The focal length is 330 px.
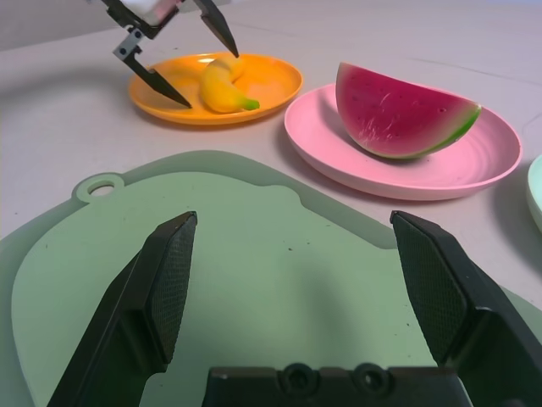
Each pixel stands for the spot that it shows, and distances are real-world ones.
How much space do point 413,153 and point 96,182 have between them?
0.26 meters

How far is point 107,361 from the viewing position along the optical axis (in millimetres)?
69

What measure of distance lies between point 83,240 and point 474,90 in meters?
0.47

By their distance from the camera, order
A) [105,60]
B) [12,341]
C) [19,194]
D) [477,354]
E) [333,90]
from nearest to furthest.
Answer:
1. [477,354]
2. [12,341]
3. [19,194]
4. [333,90]
5. [105,60]

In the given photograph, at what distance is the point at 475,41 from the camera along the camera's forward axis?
1.958ft

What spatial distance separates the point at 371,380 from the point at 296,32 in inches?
27.49

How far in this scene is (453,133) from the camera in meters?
0.25

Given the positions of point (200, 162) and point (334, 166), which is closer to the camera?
point (334, 166)

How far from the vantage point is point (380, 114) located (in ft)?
0.91

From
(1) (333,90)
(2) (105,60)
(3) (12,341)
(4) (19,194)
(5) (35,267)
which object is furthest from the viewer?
(2) (105,60)

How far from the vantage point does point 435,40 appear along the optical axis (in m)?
0.61

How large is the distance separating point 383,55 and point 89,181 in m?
0.48

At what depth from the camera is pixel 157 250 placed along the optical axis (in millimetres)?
97

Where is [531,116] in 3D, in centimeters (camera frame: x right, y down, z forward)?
(28.9, -9.4, 36.0)

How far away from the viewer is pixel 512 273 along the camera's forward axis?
0.637 feet

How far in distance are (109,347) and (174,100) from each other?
0.37 metres

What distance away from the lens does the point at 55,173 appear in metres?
0.29

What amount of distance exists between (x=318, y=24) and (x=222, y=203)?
0.61 m

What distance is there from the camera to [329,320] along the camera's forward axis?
0.17 metres

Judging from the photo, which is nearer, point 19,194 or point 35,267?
point 35,267

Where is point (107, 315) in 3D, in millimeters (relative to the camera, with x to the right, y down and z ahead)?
(-36, 26, 76)

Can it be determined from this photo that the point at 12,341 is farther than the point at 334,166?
No

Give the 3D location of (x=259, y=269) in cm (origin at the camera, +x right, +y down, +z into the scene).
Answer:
(-0.4, 4.0, 20.1)
